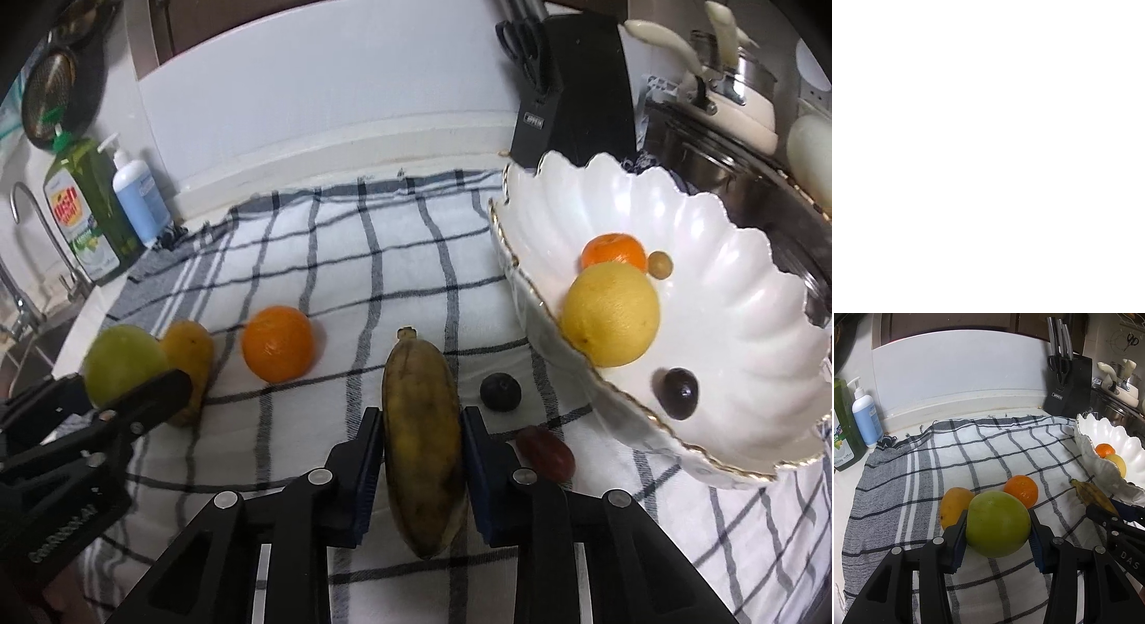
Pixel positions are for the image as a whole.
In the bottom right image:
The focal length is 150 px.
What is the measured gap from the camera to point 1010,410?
42.4 cm

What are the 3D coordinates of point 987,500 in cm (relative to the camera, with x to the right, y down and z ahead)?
(-0.2, 2.0, 9.1)

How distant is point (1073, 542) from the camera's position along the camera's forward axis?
0.486ft

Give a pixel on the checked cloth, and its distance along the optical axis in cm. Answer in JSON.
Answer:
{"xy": [975, 447], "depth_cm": 28.2}

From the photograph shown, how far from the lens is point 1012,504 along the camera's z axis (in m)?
0.090

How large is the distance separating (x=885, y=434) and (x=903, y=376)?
0.162m

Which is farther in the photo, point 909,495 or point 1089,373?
point 1089,373

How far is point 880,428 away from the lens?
288 millimetres

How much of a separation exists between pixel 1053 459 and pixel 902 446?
0.303 meters

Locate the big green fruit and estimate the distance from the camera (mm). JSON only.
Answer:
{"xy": [998, 523], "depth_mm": 79}

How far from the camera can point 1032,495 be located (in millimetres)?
172

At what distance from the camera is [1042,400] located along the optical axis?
45.3 centimetres

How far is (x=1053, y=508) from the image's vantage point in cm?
18.7

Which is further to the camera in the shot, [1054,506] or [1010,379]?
[1010,379]

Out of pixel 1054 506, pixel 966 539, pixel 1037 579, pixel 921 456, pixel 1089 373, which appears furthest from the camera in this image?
pixel 1089 373

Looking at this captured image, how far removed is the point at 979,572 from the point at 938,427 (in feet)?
0.977

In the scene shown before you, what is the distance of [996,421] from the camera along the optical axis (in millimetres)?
351

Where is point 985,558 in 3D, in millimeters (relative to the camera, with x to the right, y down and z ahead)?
(-5, 99, 140)

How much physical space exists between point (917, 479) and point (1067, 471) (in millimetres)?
260
